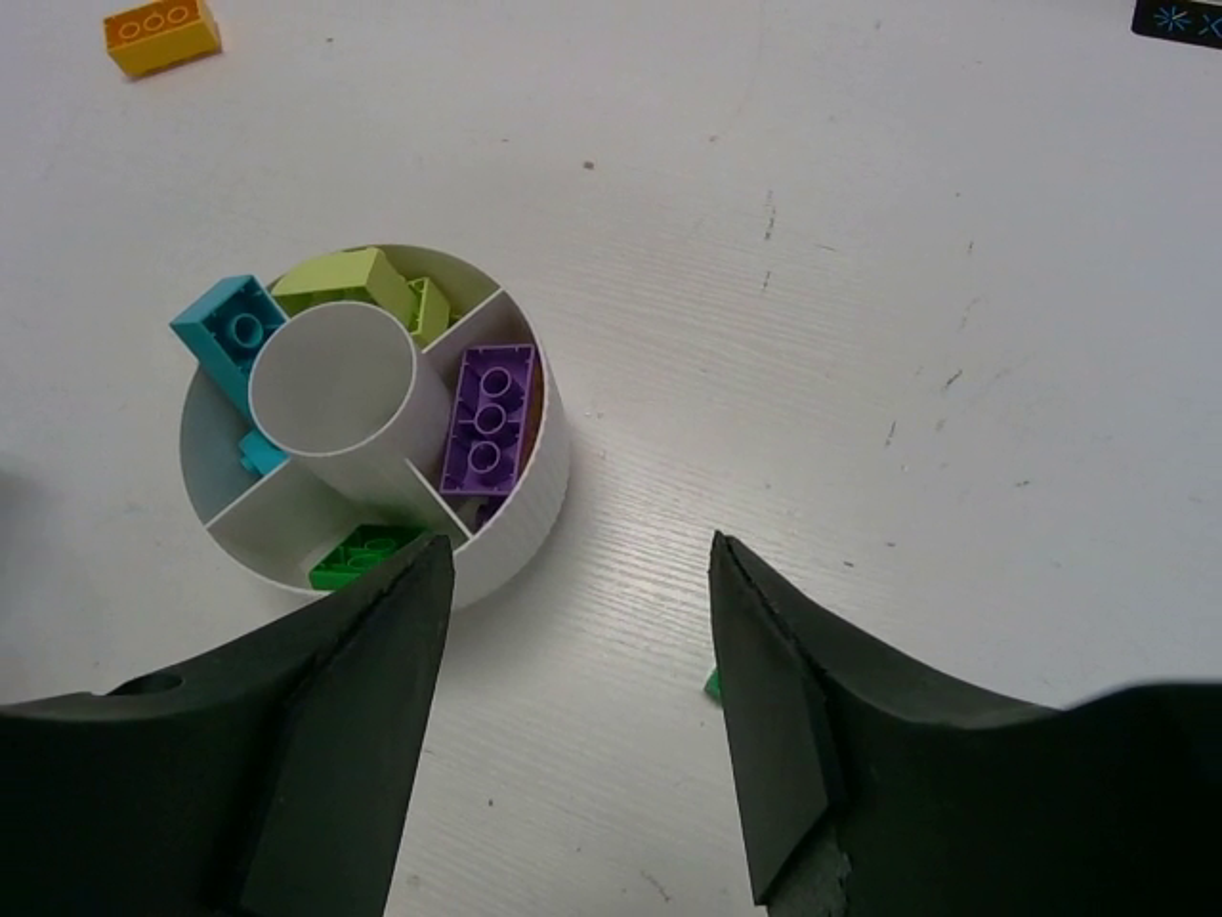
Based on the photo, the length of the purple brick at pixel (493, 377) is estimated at 2.5 inches.
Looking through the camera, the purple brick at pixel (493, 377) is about 12.0 inches away.
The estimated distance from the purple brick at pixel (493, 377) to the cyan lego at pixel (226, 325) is 4.1 inches.
